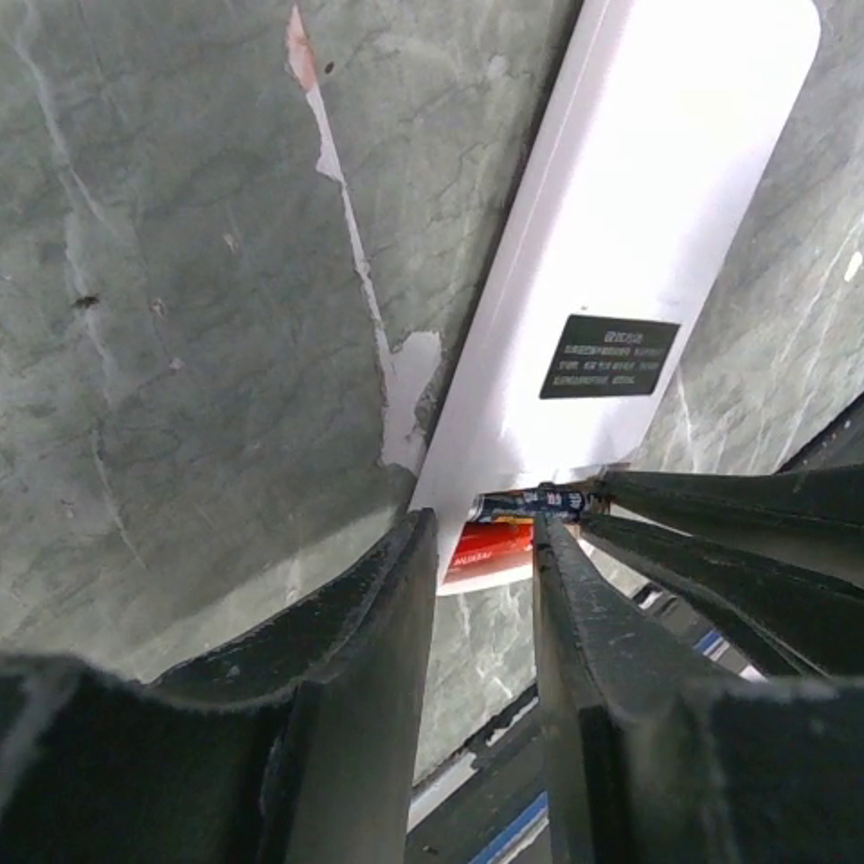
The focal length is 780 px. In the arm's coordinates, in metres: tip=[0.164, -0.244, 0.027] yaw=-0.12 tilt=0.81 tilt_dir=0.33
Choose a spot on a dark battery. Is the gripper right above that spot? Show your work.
Dark battery: at (497, 504)
Going straight down, the gripper lands at: (457, 509)
Error right in the picture ≈ 0.008 m
Error up in the picture ≈ -0.002 m
Picture right, in the arm's axes = (cos(yaw), sin(yaw)) = (cos(-0.12), sin(-0.12)) = (0.993, -0.120)
Picture up, in the arm's axes = (-sin(yaw), cos(yaw)) = (0.120, 0.993)
Move = error right * picture right + error up * picture up = 0.008 * (0.993, -0.120) + (-0.002) * (0.120, 0.993) = (0.008, -0.003) m
New position = tip + move = (0.164, -0.244) + (0.008, -0.003) = (0.172, -0.247) m
Distance to move = sqrt(0.008^2 + (-0.003)^2) = 0.009 m
Lined up (within 0.02 m)? 0.009 < 0.02, so yes
